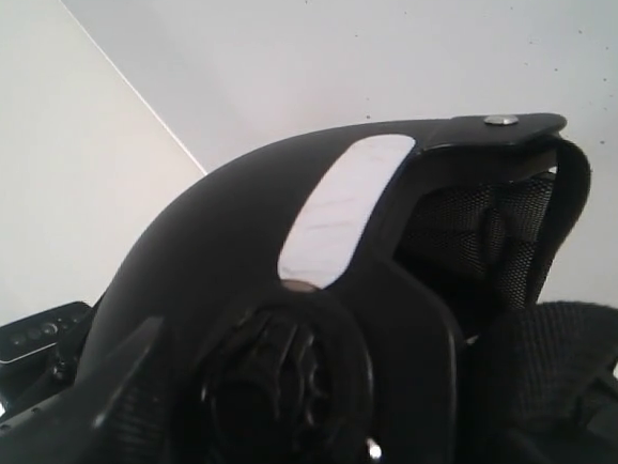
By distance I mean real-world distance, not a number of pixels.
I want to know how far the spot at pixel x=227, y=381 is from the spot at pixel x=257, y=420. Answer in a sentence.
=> From the spot at pixel x=227, y=381 to the spot at pixel x=257, y=420 it is 0.3 inches.
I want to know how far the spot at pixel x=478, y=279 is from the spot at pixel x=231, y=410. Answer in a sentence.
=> From the spot at pixel x=478, y=279 to the spot at pixel x=231, y=410 it is 5.0 inches.
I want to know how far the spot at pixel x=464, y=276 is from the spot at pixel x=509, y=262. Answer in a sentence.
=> From the spot at pixel x=464, y=276 to the spot at pixel x=509, y=262 it is 0.6 inches.
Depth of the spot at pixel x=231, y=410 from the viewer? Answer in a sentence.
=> Along the camera's viewing axis, the spot at pixel x=231, y=410 is 3.2 inches out.
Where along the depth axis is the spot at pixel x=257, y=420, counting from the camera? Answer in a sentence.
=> The photo places the spot at pixel x=257, y=420 at a depth of 3.1 inches.
